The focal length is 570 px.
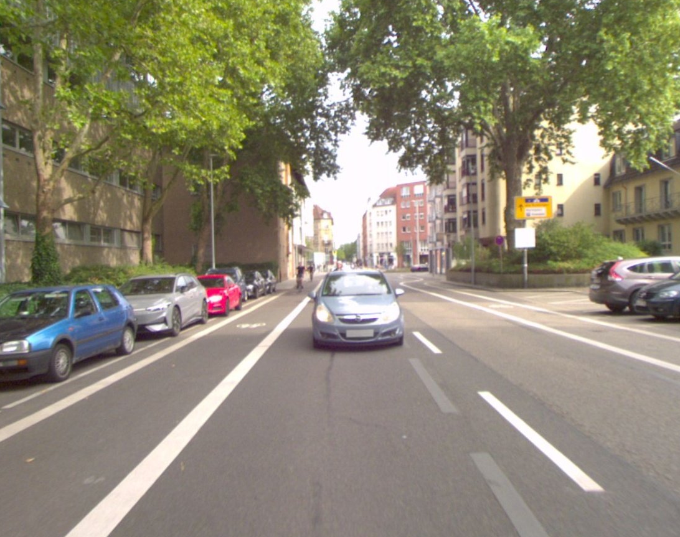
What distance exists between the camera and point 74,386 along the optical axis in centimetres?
865

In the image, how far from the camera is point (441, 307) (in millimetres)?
20404

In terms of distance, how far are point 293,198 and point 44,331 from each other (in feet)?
116

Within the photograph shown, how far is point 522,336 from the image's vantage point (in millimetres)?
12327

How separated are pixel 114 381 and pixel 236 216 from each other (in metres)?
37.3

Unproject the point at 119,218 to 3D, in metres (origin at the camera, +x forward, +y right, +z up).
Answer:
(35.05, -13.59, 3.06)

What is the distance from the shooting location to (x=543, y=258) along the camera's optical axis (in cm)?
3158

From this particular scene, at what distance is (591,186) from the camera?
49057 millimetres

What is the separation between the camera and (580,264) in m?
29.2

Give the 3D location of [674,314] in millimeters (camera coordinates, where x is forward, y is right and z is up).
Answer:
(13464, 7950, -1094)

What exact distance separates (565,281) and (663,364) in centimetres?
2149

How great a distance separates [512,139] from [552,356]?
2727cm

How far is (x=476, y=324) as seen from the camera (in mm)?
14809

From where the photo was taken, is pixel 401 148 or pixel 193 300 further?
pixel 401 148

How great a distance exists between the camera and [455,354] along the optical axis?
10.0 m

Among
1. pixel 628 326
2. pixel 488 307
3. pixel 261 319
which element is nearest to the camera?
pixel 628 326

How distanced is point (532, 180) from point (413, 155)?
397 inches

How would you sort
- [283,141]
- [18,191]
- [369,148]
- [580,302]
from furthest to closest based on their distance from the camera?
[369,148]
[283,141]
[18,191]
[580,302]

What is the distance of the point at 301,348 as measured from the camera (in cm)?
1148

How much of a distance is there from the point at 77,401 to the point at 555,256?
90.1ft

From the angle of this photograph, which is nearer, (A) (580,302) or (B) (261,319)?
(B) (261,319)

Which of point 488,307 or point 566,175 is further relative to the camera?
point 566,175

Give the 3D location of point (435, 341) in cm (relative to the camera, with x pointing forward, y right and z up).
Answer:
(1170, 198, -152)
